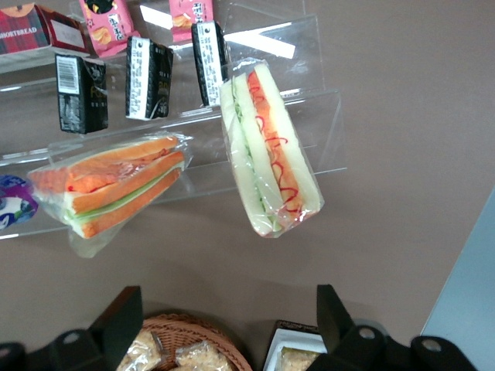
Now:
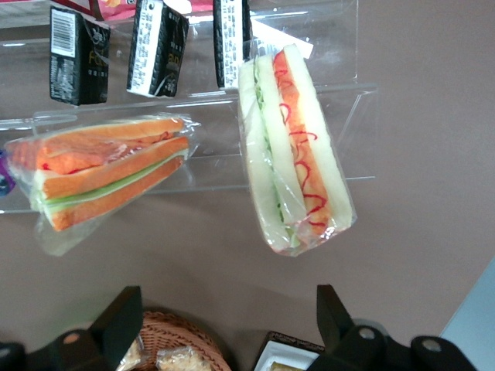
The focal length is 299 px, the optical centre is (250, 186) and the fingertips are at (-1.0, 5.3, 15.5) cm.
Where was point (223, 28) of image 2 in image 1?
[203, 56]
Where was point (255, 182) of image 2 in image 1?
[241, 183]
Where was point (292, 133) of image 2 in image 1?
[267, 139]
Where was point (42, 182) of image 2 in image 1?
[70, 201]
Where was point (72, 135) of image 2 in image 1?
[89, 161]
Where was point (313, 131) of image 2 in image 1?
[284, 136]
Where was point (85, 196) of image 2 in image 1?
[105, 209]
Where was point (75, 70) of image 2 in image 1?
[80, 105]
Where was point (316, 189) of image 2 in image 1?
[289, 182]
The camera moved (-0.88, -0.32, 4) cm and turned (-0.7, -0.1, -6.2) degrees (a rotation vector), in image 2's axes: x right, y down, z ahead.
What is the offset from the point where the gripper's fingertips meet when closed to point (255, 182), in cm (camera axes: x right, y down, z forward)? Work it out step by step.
Match in image 1: (241, 183)
Lens distortion: small
Corrected for the turn = (241, 183) rotated by (0.7, 0.1, 6.2) degrees = (242, 178)
Parallax in x = 242 - 255 = -13 px
Pixels from centre = 242 - 250 = -8 px
Depth = (focal length * move right - pixels from centre * move ahead) / parallax = (299 * (-0.88) - (-8) * 4) / (-13) = (-263.12 - (-32)) / (-13) = -231.12 / (-13) = 17.8 cm
Right of the camera = (x - centre x) * depth / focal length = (255 - 250) * 17.8 / 299 = 0.3 cm
Down from the camera = (y - centre y) * depth / focal length = (182 - 186) * 17.8 / 299 = -0.2 cm
From the fingertips = (right, down, depth) - fingertips = (0.3, -0.2, 17.8) - (-1.0, 5.3, 15.5) = (1.3, -5.5, 2.3) cm
Would the fingertips close on that exact spot? no
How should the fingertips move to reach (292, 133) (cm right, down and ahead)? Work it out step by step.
Match in image 1: (267, 139)
Lens distortion: small
Corrected for the turn = (267, 139) rotated by (0.7, 0.1, 6.2) degrees = (273, 137)
Parallax in x = 273 - 292 = -19 px
Pixels from centre = 273 - 250 = 23 px
Depth = (focal length * move right - pixels from centre * move ahead) / parallax = (299 * (-0.88) - 23 * 4) / (-19) = (-263.12 - 92) / (-19) = -355.12 / (-19) = 18.7 cm
Right of the camera = (x - centre x) * depth / focal length = (292 - 250) * 18.7 / 299 = 2.6 cm
Down from the camera = (y - centre y) * depth / focal length = (133 - 186) * 18.7 / 299 = -3.3 cm
From the fingertips = (right, down, depth) - fingertips = (2.6, -3.3, 18.7) - (-1.0, 5.3, 15.5) = (3.6, -8.6, 3.2) cm
Would the fingertips close on that exact spot? no
